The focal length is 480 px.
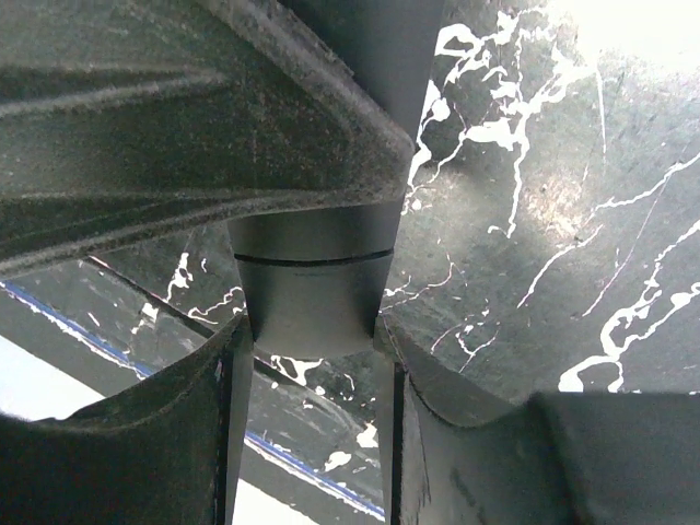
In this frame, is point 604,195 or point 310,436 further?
point 310,436

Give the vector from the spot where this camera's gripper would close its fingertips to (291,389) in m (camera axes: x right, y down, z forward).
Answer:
(-0.027, 0.064, 0.158)

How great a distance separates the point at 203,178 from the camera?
0.07 metres

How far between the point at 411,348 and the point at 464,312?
13.9 centimetres

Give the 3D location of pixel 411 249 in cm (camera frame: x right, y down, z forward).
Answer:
(3.0, -0.6, 23.0)

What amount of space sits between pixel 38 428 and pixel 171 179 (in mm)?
42

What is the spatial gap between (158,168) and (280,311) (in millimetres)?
69

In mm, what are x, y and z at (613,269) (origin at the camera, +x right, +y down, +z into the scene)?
(116, 3, 211)

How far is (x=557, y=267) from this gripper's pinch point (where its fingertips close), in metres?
0.13

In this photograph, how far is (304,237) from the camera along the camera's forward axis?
4.48 inches

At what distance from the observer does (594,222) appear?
20.2 cm

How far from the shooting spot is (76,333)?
32.8 centimetres

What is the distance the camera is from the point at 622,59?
16.9 centimetres

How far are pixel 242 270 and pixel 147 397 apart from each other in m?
0.06

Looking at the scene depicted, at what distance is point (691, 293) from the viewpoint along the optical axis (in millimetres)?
208

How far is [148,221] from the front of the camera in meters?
0.07

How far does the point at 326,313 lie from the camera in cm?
13.5

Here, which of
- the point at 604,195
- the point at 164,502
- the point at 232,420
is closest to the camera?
the point at 164,502

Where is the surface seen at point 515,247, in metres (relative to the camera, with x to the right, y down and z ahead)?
(0.075, -0.007, 0.217)

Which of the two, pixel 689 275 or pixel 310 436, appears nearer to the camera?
pixel 689 275

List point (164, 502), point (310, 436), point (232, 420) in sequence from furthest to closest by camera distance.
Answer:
point (310, 436)
point (232, 420)
point (164, 502)

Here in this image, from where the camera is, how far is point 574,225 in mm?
205

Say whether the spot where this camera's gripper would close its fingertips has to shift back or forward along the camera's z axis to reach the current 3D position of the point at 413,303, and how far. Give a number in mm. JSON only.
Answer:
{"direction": "forward", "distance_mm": 97}

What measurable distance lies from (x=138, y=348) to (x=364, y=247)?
26.0 centimetres

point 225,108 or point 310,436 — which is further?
point 310,436

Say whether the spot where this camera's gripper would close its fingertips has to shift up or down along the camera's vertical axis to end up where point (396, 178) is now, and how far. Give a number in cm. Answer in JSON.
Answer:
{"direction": "up", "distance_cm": 3.3}
